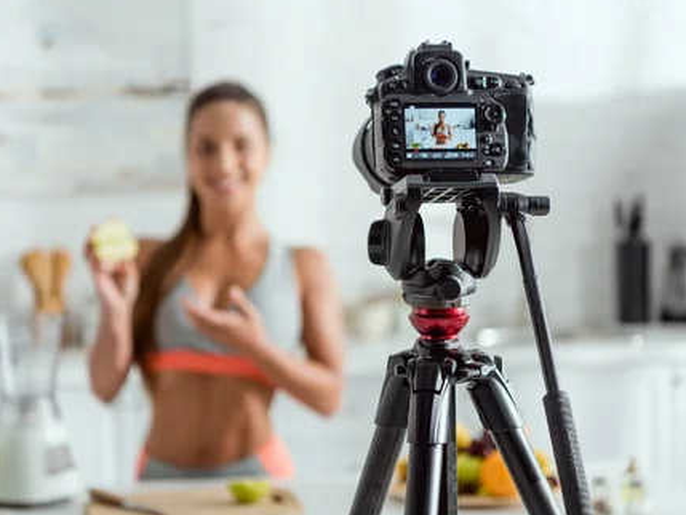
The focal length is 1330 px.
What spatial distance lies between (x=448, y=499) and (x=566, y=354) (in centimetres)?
223

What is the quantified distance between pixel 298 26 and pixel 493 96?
2.63 metres

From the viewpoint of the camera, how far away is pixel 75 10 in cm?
376

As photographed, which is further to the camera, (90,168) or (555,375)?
(90,168)

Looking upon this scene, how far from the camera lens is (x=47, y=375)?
203cm

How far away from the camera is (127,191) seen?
12.4 feet

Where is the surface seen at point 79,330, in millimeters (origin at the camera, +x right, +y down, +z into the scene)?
(-736, 203, 3704)

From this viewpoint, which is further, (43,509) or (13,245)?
(13,245)

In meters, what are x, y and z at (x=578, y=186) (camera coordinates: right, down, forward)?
(0.70, -0.21, 3.97)

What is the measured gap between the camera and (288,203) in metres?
3.87

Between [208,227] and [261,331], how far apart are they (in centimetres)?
40

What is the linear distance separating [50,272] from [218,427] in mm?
1359

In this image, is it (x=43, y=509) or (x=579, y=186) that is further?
(x=579, y=186)

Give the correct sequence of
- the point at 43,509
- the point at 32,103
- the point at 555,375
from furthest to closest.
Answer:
the point at 32,103
the point at 43,509
the point at 555,375

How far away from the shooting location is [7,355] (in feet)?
6.64

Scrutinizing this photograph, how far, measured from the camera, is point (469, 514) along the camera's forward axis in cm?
199

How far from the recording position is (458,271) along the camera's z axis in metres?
1.28

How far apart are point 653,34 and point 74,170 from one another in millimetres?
1754

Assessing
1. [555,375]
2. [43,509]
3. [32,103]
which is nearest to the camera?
[555,375]

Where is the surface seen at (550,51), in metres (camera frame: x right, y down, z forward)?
(0.61, -0.61, 3.95)

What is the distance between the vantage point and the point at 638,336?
12.0 feet

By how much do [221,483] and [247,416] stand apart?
12.6 inches

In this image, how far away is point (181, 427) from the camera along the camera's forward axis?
2.47 m
